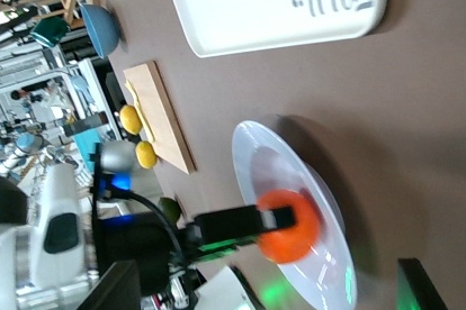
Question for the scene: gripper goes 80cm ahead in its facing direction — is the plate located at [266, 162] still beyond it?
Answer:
No.
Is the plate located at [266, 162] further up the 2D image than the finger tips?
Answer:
Yes.
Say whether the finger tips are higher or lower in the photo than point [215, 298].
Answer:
Higher.
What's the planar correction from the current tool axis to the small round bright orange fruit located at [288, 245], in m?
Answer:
0.004m to the right and 0.110m down.
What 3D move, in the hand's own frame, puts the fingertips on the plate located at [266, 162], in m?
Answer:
0.021m to the left, 0.037m down and 0.314m forward.
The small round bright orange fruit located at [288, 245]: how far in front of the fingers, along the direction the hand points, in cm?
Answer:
Approximately 26.3cm.
